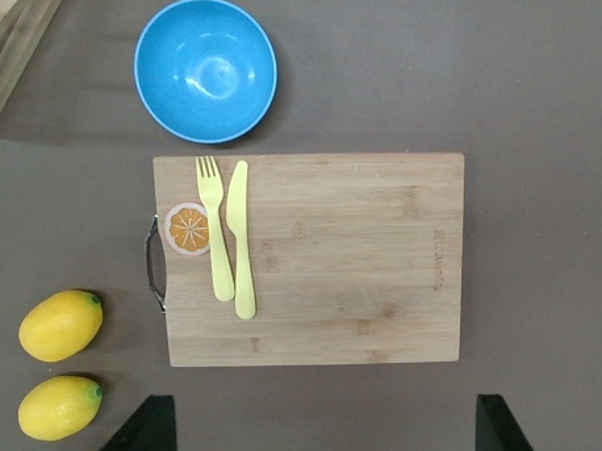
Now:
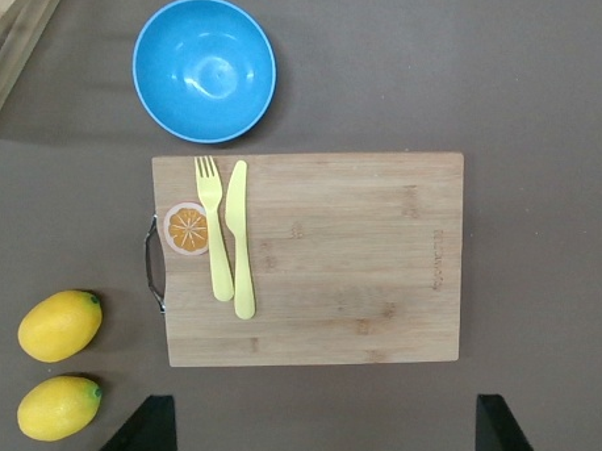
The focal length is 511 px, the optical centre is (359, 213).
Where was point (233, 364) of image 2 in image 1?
[234, 364]
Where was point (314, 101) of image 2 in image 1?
[315, 102]
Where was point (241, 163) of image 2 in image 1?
[242, 163]
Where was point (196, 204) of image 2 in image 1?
[197, 204]
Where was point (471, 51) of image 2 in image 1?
[471, 52]
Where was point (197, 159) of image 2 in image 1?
[198, 159]
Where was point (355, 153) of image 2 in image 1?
[356, 153]
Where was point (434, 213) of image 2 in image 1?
[434, 214]
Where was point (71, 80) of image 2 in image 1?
[73, 81]
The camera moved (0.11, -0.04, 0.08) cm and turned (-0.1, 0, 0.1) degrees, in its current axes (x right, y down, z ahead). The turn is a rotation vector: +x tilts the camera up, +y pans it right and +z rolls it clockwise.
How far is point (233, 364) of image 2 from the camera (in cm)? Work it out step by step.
In image 1: (234, 364)
Lens distortion: small
Corrected for the turn = (234, 364) rotated by (0.1, 0, -0.1) degrees = (234, 363)
Shift in x = 234 − 233 = 1 px, too small to triangulate
Depth ≈ 57.6 cm
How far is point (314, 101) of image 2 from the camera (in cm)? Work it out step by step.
In image 1: (315, 102)
Lens distortion: small
Corrected for the turn = (315, 102) rotated by (0.1, 0, -0.1) degrees = (315, 101)
Shift in x = 315 − 314 = 1 px, too small to triangulate
Depth ≈ 54.0 cm
